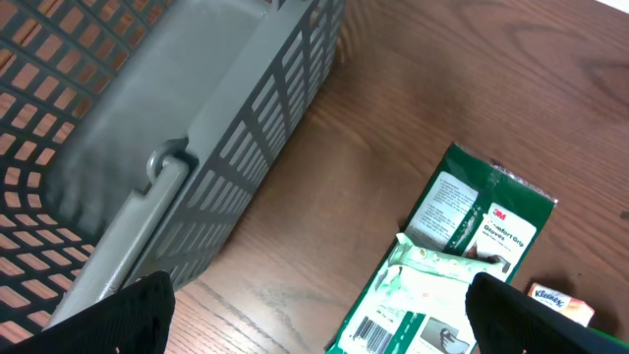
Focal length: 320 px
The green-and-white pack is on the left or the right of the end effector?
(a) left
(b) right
b
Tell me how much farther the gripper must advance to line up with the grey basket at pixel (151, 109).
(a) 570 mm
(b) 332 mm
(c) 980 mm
b
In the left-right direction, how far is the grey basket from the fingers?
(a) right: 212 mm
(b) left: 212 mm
b
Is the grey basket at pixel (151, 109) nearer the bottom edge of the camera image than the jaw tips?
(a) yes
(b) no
b
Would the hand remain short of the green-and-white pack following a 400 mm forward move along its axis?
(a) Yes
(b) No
b
